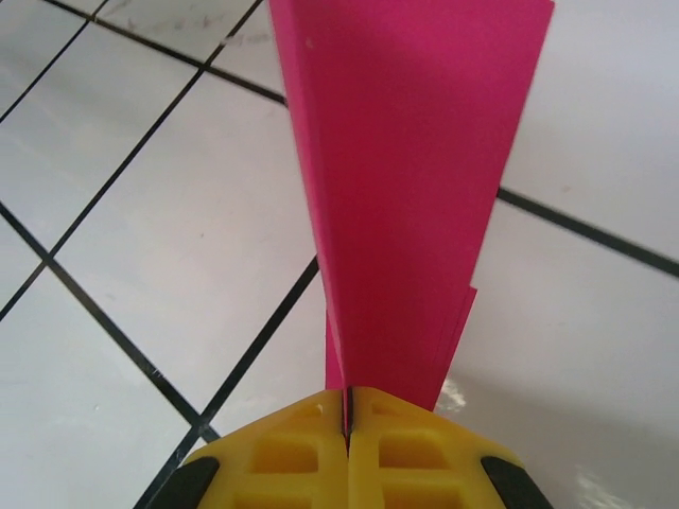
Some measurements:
Question: Is the spot at [457, 167] more than 22 centimeters from where the picture was taken? Write 1 for yes and 0 for no.
Answer: 0

Question: Report the depth value at the spot at [76, 224]. [cm]
Answer: 16.6 centimeters

Question: I need the depth offset of the spot at [617, 300] relative to the spot at [325, 431], please. [cm]
Answer: 2.5 centimeters

Question: For the spot at [231, 118] and the spot at [627, 167], whose distance to the camera is larger?
Answer: the spot at [231, 118]

